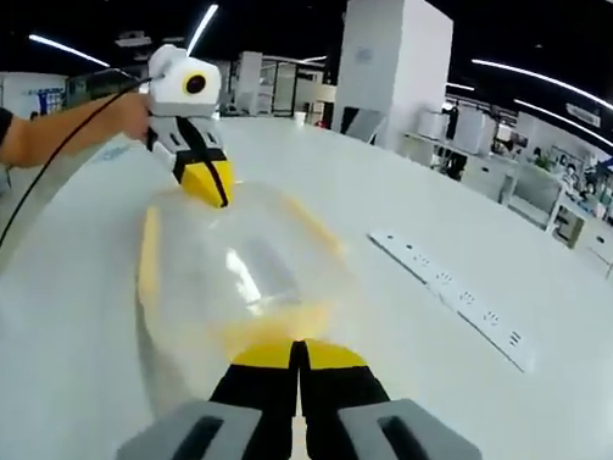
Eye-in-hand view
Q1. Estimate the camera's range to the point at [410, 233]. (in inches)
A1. 15.7 inches or so.

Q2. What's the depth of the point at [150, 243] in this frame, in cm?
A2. 16.7 centimetres or so.

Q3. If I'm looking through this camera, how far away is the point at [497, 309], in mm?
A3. It's roughly 250 millimetres from the lens.

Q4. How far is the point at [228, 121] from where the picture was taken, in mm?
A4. That's 1395 millimetres.

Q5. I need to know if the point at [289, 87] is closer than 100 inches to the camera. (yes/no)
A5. No

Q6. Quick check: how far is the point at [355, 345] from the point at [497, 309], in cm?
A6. I'd say 20.7 centimetres.

